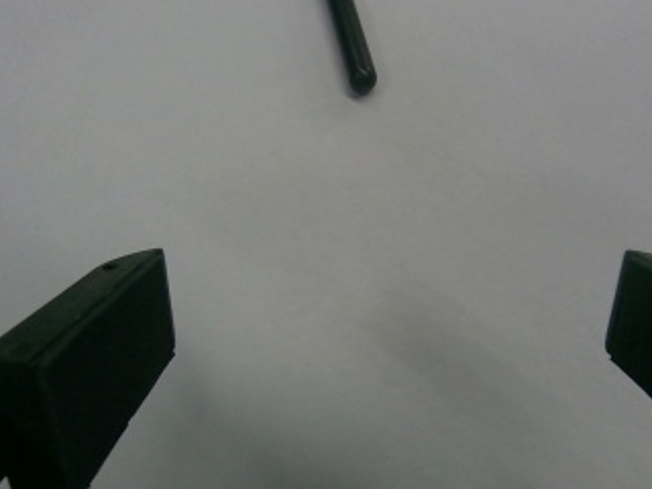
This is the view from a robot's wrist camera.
The surface at (102, 243) appears at a camera distance of 6.9 inches.
Between the surface at (569, 121) and the surface at (70, 45), the one more in the foreground is the surface at (569, 121).
In camera coordinates, the table at pixel (526, 153) has a depth of 6.7 inches.
Behind the surface at (540, 382), at a greater camera distance, sits the surface at (53, 216), by 1.4 inches.
The camera is separated from the surface at (269, 149) by 7.1 inches.
In camera coordinates, the surface at (557, 190) has a depth of 6.4 inches.
